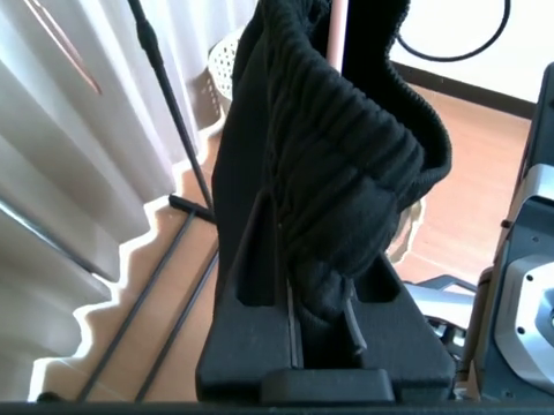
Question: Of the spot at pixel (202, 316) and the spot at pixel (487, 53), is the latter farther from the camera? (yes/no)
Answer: Yes.

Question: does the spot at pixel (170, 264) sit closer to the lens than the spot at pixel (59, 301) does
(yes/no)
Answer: No.

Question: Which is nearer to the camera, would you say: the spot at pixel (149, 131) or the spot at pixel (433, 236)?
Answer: The spot at pixel (149, 131).

